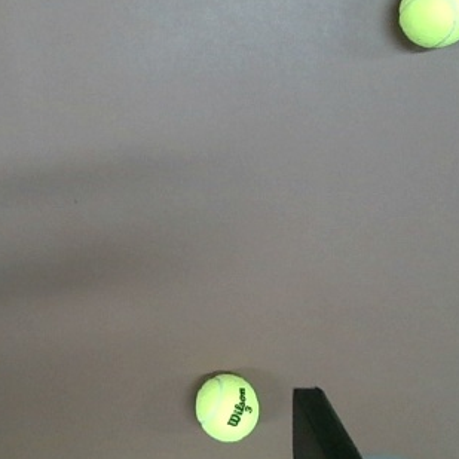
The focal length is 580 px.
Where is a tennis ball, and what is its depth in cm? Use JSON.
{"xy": [228, 407], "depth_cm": 60.0}
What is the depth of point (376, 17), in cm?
57.5
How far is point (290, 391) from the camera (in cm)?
65.3
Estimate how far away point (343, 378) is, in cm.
64.9
